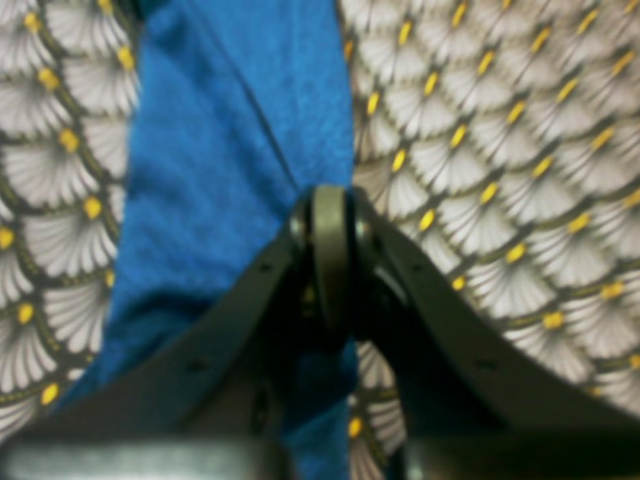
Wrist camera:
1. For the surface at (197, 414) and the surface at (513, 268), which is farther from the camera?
The surface at (513, 268)
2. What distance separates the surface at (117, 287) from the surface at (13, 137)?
72 mm
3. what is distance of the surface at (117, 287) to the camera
125 mm
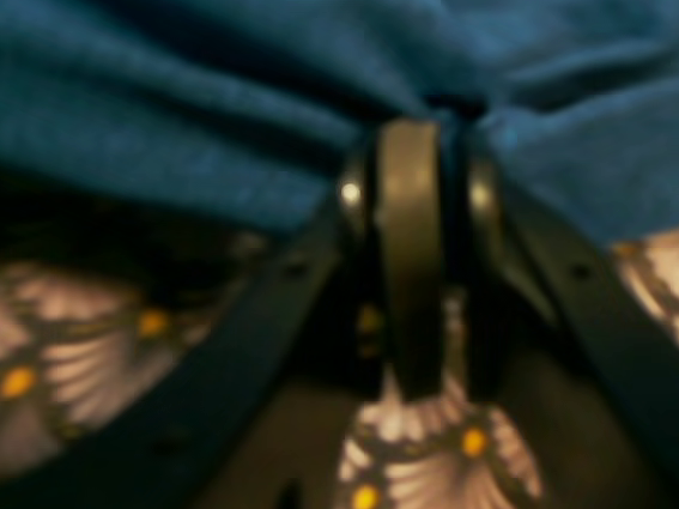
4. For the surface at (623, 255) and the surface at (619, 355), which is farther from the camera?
The surface at (623, 255)
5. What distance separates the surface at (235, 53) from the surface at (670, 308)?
121 mm
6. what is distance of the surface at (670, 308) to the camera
158 mm
